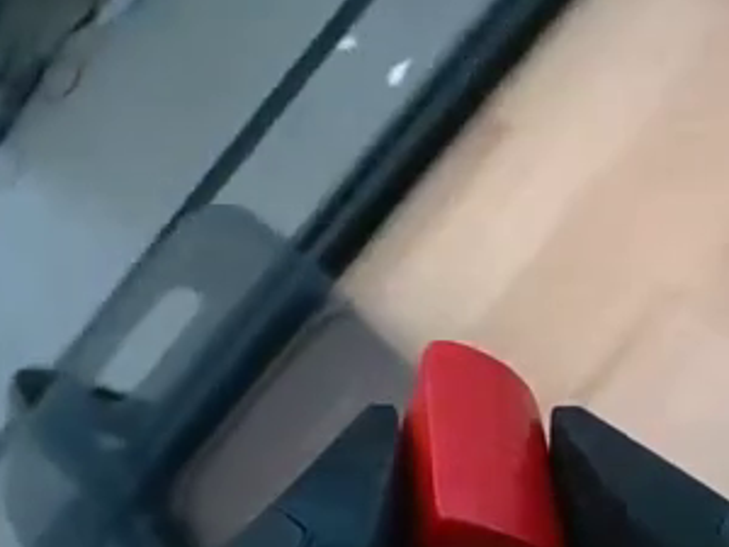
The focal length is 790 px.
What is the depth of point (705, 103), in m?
0.284
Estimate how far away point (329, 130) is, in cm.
156.4
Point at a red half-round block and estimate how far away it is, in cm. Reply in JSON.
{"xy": [479, 511], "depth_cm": 8.3}
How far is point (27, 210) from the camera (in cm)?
201.8
